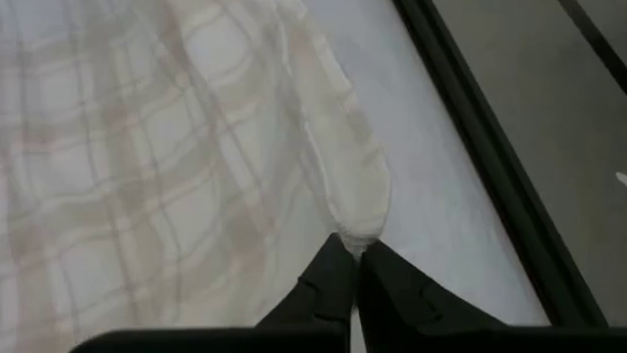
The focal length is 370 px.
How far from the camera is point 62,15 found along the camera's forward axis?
0.300 m

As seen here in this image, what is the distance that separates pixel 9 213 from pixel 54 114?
74mm

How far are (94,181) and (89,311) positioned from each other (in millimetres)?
81

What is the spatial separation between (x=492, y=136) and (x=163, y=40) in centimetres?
24.6

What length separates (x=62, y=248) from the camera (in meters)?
0.227

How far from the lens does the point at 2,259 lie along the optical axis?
22.4 cm

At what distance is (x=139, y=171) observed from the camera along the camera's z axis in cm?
24.6

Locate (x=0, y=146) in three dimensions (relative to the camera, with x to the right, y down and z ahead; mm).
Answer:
(-213, -21, 254)

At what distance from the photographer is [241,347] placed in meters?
0.035

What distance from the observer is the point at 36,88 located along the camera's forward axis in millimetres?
273

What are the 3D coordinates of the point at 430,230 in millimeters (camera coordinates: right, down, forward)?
(75, 35, 235)

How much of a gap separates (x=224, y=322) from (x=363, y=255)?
150mm

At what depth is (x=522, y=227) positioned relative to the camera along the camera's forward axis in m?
0.227

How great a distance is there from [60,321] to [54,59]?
0.193 m

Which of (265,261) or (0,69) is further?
(0,69)

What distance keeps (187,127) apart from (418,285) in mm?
220

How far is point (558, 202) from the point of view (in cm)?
25.2

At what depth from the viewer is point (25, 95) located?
0.270 meters

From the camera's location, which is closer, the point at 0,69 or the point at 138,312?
the point at 138,312

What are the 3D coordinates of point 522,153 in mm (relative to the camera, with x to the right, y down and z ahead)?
(147, -17, 260)

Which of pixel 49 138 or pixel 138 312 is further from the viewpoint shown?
pixel 49 138
